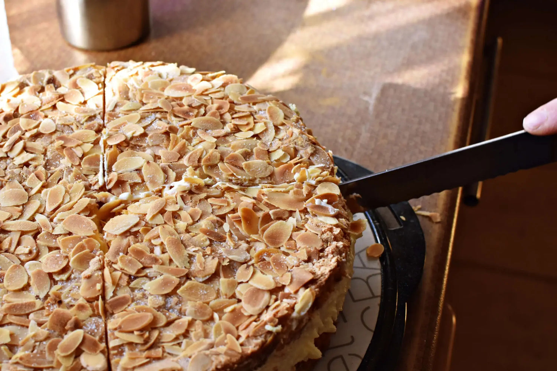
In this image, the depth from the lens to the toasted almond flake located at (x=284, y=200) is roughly 0.411 m.
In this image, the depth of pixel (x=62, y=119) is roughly 0.453 m.
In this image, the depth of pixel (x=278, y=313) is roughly 0.366 m.
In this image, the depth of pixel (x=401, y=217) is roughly 0.488 m.
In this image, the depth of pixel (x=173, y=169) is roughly 0.428 m.
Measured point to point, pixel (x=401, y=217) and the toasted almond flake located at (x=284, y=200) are 0.107 m apart.
